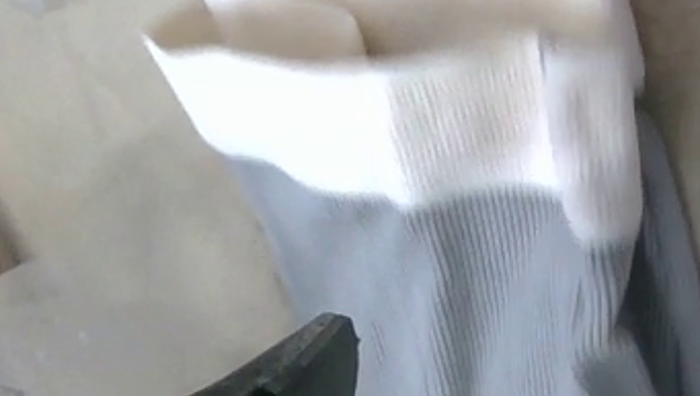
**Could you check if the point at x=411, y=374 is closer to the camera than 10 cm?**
No.

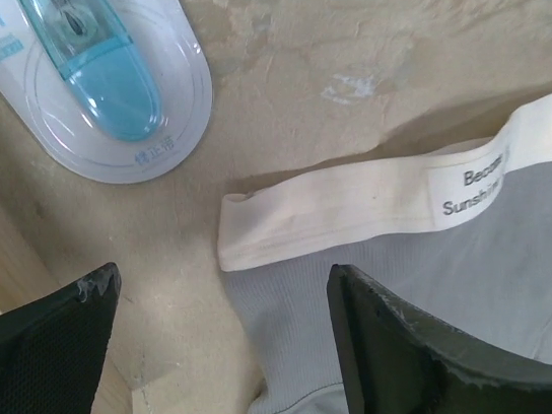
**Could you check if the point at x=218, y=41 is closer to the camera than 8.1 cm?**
No.

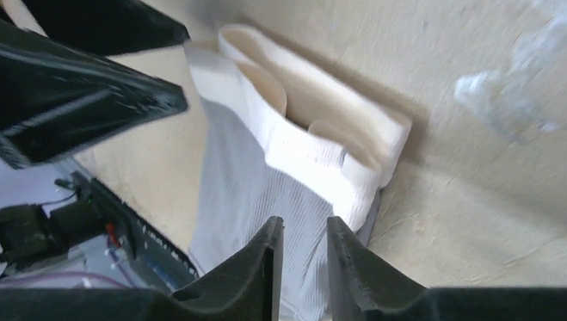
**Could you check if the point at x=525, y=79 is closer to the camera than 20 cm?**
Yes.

